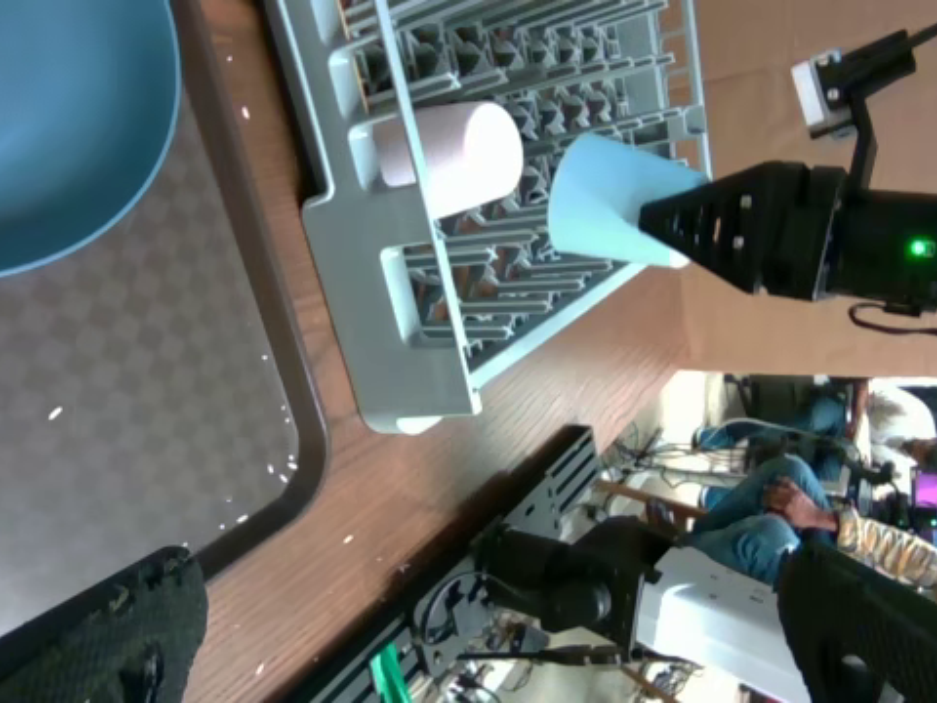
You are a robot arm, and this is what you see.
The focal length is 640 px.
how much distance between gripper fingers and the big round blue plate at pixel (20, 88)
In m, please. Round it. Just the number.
0.31
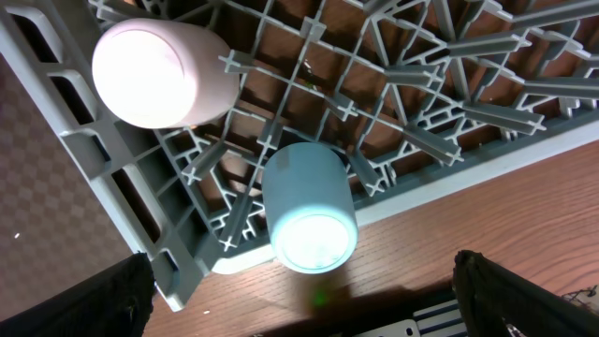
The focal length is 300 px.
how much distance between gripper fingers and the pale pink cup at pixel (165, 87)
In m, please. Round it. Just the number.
0.12
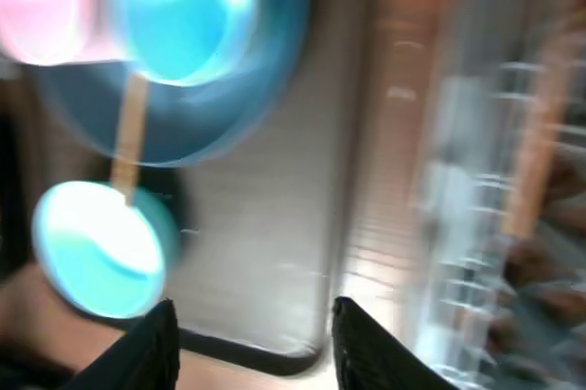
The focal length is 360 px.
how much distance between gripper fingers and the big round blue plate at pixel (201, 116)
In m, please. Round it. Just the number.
0.21
